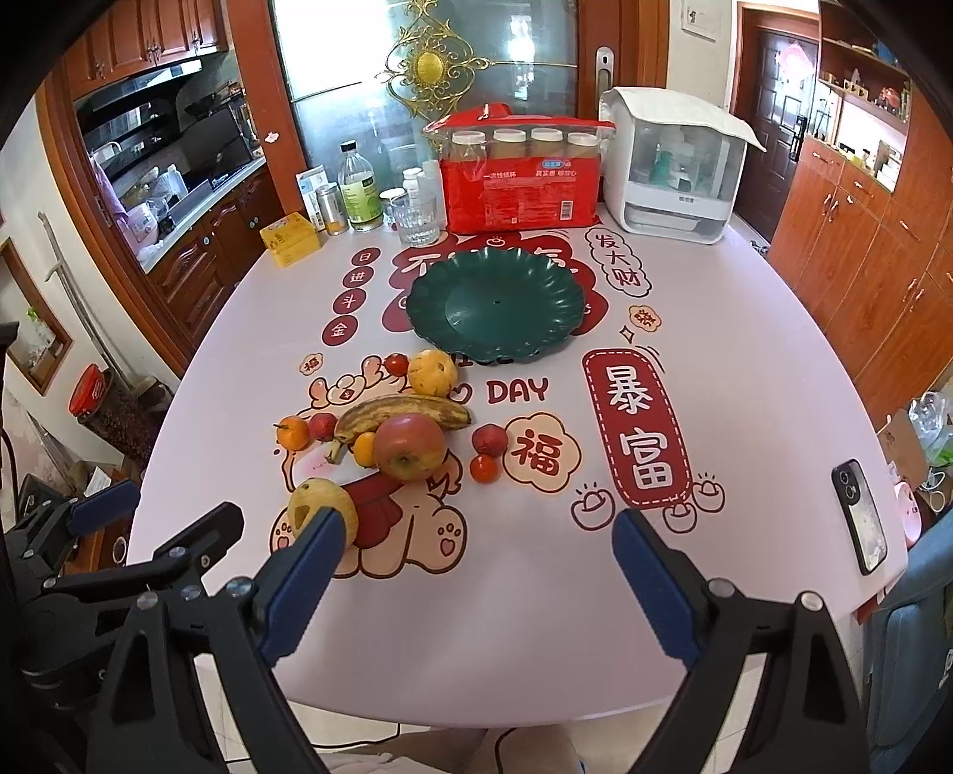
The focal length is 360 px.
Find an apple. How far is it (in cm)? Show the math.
Location: (410, 447)
Opposite edges: (372, 450), (446, 446)
Span in the image = √((446 − 372)² + (450 − 446)²) = 74 px
Actual span ≈ 7.0 cm
Depth = focal length × actual span ÷ span in the image = 360 × 7.0 ÷ 74 = 34.1 cm
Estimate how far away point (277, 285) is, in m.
0.593
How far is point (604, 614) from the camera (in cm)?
27.0
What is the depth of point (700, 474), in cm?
33.5
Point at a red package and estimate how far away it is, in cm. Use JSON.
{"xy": [519, 191], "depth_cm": 54.7}
